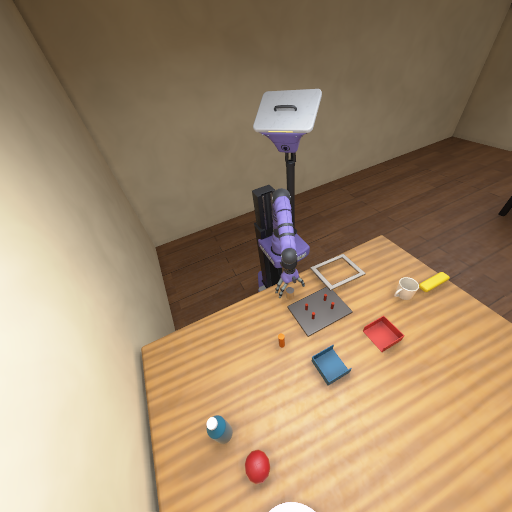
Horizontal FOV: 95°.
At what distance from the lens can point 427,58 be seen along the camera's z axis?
10.980ft

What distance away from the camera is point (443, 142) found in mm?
4528

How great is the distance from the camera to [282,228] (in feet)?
3.621

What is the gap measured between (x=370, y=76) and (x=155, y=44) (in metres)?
2.716

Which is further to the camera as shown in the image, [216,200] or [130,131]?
[216,200]

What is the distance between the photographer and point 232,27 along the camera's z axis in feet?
7.277

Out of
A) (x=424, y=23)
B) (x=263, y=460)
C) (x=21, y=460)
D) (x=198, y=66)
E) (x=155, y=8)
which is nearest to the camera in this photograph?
(x=21, y=460)

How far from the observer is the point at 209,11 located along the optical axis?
2.084 meters

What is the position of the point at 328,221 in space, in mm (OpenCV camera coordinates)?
(1011, -481, 3239)

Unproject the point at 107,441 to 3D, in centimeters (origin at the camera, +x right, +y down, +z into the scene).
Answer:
(-46.3, 57.8, 72.5)

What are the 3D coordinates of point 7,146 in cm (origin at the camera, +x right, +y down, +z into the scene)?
(-91.5, -40.3, 85.5)

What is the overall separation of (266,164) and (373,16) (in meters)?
2.009

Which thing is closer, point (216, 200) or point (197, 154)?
point (197, 154)

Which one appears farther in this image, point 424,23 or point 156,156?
point 424,23

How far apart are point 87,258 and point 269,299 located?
3.089ft

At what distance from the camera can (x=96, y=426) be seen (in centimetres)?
70.5

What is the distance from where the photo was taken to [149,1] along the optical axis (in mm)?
1898

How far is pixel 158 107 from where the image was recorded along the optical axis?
2344 millimetres

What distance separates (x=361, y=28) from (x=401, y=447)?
3910 millimetres

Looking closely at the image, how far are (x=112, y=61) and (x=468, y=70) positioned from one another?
5.247 m

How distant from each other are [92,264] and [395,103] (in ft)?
14.828

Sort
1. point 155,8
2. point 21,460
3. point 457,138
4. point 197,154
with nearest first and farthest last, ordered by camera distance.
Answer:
point 21,460, point 155,8, point 197,154, point 457,138

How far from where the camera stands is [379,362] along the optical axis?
1036 millimetres
